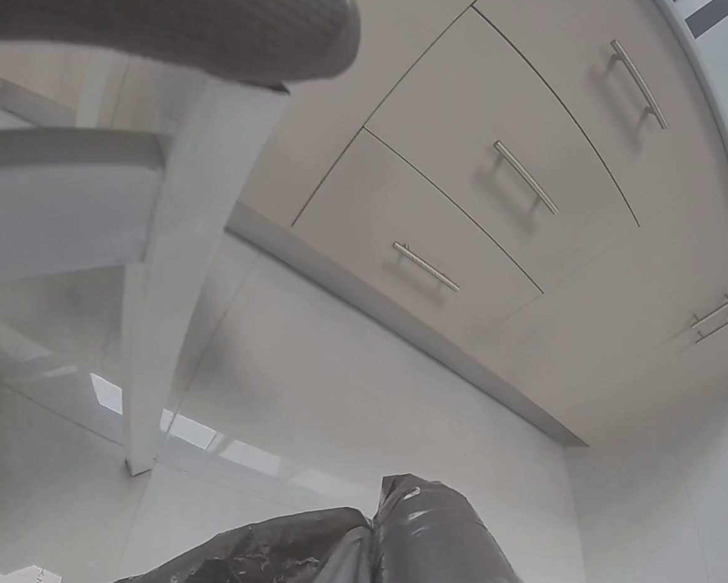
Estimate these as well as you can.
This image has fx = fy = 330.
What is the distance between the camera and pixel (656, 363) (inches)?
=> I'd say 26.1 inches.
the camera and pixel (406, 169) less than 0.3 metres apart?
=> No
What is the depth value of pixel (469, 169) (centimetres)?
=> Estimated at 48.8 centimetres.
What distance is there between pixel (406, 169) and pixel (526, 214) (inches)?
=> It comes to 8.3 inches.
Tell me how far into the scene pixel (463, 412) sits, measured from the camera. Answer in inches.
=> It's roughly 30.5 inches from the lens.
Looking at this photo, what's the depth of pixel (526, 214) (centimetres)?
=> 51.5 centimetres or so.
